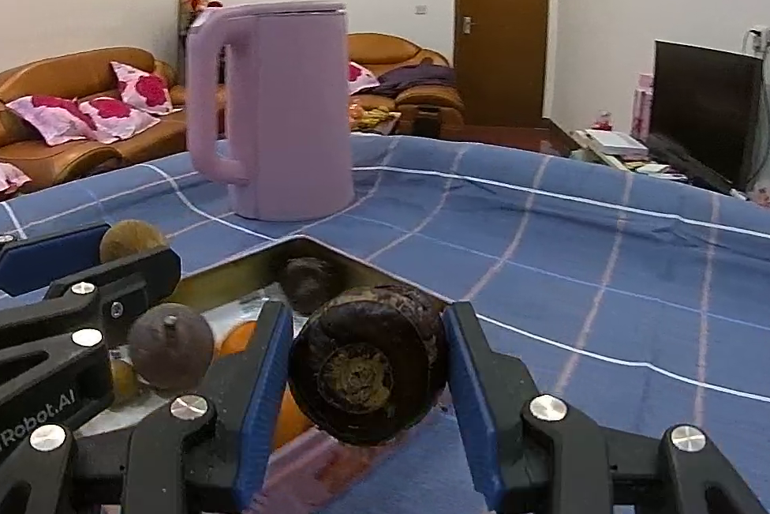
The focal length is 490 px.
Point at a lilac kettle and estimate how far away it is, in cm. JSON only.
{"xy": [285, 163], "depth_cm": 46.8}
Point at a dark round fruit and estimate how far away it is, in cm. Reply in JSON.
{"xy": [368, 367], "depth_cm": 10.6}
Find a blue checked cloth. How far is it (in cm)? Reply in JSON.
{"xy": [653, 302], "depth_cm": 31.9}
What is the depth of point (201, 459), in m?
0.065
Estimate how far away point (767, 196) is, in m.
1.182
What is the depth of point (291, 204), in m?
0.479
